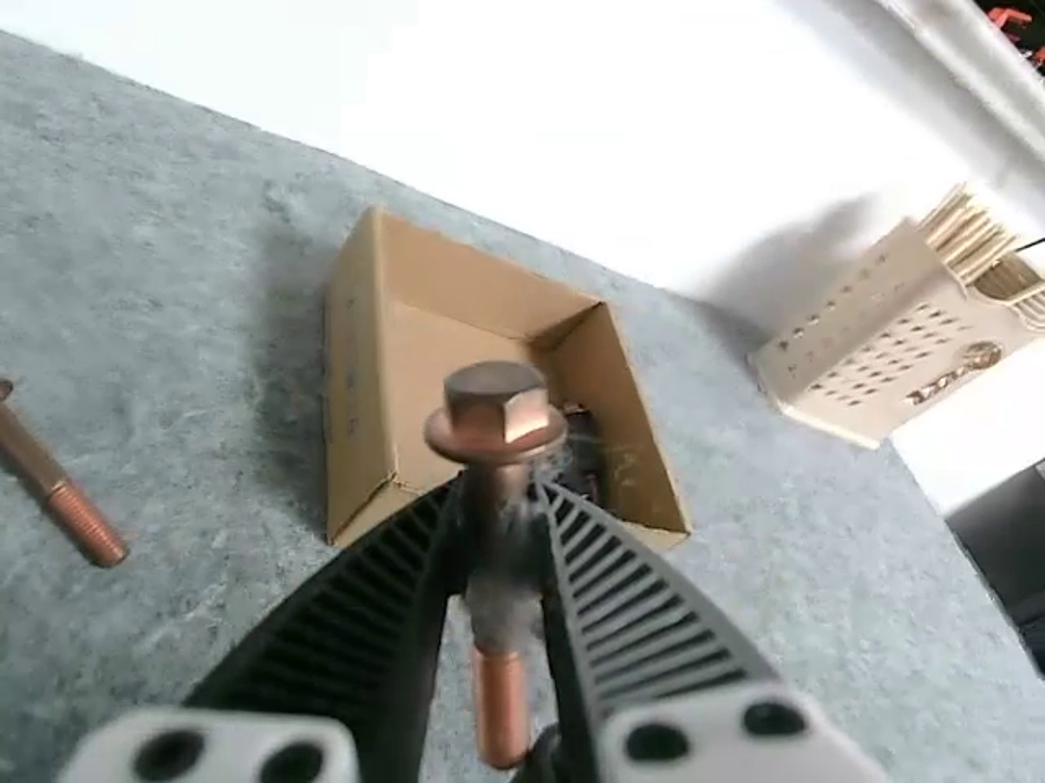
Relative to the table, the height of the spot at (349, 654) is 150 mm.
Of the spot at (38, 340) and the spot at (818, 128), the spot at (818, 128) is higher.
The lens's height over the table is 234 mm.
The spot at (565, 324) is 27 mm above the table.
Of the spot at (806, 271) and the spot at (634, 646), the spot at (634, 646) is higher.
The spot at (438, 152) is 33 mm above the table.
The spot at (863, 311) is 100 mm above the table.
